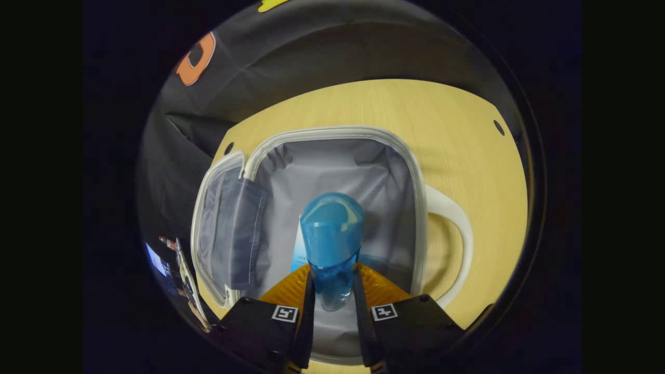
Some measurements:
Between the spot at pixel x=450, y=195 and the spot at pixel x=295, y=288, the nearer to the camera turns out to be the spot at pixel x=295, y=288.
The spot at pixel x=320, y=284 sits 0.12 m from the camera.
The spot at pixel x=307, y=297 appears at a camera distance of 0.09 m.
From the viewpoint of this photo, the spot at pixel x=406, y=308 is 0.07 m away.
The image puts the spot at pixel x=256, y=302 at a depth of 0.07 m.
Relative to the camera, the spot at pixel x=413, y=299 sits at a depth of 0.07 m.
From the spot at pixel x=413, y=299 to the spot at pixel x=307, y=297 it is 0.06 m.
The distance from the spot at pixel x=450, y=195 to the spot at pixel x=320, y=284 is 0.23 m.
